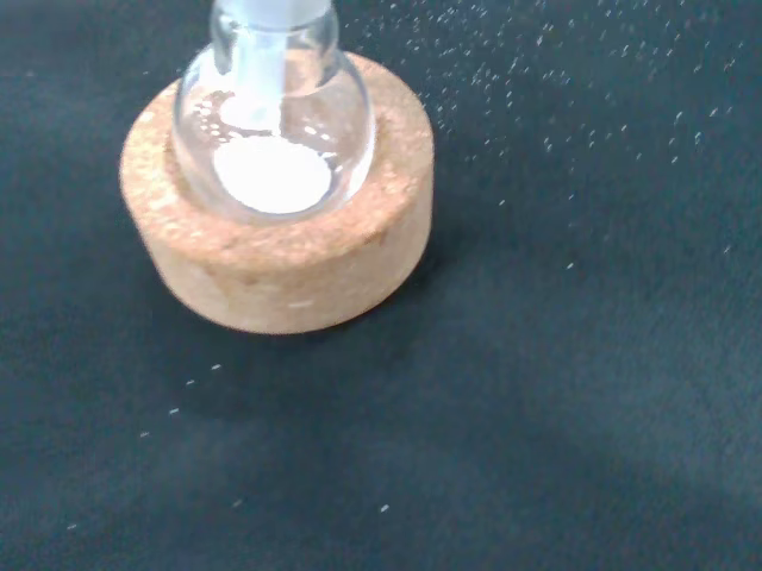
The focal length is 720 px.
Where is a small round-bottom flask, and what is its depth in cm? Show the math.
Pixel: (274, 125)
Edge pixels: (174, 112), (372, 112)
Size in pixels = 372 - 174 = 198 px
Real size ~ 4.7 cm
Depth = focal length * real size / size in pixels = 720 * 4.7 / 198 = 17.1 cm
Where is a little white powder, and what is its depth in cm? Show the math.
Pixel: (274, 175)
Edge pixels: (217, 172), (330, 178)
Size in pixels = sqrt((330 - 217)**2 + (178 - 172)**2) = 113 px
Real size ~ 2.6 cm
Depth = focal length * real size / size in pixels = 720 * 2.6 / 113 = 16.6 cm
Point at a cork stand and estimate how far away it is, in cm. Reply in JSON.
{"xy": [311, 274], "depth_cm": 16.6}
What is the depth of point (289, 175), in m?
0.170
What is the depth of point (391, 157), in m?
0.180
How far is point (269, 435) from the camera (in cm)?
16.9
